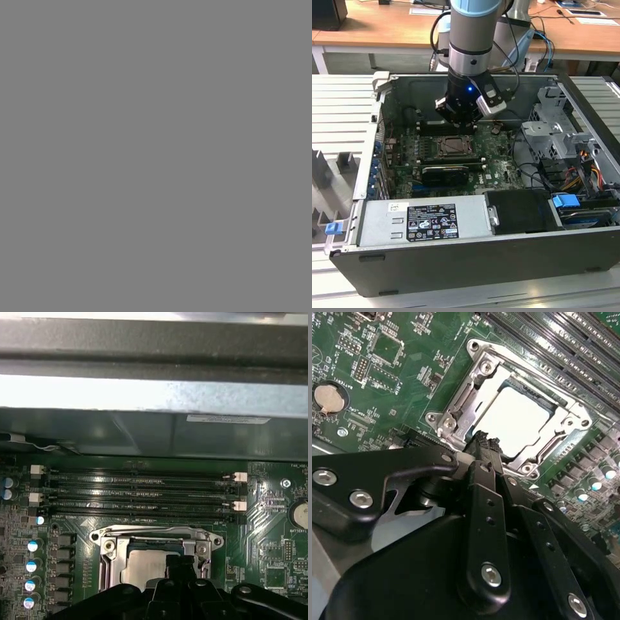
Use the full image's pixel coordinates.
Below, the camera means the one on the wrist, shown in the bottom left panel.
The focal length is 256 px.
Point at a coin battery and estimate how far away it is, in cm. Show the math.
Location: (307, 514)
Opposite edges: (304, 498), (304, 529)
Apparent span = 529 - 498 = 31 px
True span ≈ 2.2 cm
Depth = focal length * true span / apparent span = 256 * 2.2 / 31 = 18.2 cm
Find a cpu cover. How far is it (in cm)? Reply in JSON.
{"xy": [156, 538], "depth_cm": 19.0}
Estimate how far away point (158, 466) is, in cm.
19.8
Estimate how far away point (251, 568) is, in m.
0.193
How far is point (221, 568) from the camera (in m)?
0.193
